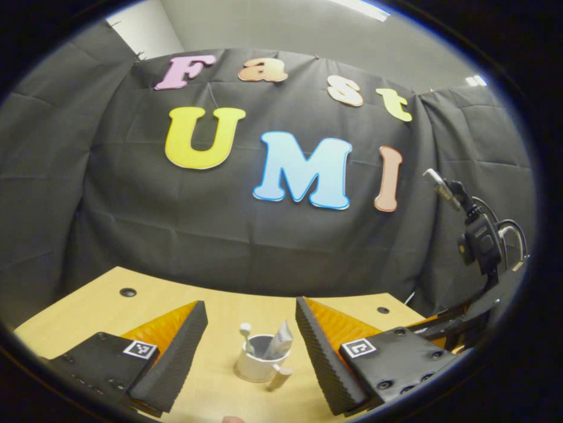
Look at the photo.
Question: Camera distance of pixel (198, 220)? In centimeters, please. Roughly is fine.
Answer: 71 cm

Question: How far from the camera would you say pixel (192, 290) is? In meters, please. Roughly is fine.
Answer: 0.55 m

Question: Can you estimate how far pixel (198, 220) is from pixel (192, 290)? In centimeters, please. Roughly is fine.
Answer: 31 cm

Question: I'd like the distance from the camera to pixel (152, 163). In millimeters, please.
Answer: 675 mm

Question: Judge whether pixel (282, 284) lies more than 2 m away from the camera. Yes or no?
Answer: No

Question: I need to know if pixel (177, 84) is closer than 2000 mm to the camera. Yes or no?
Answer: Yes

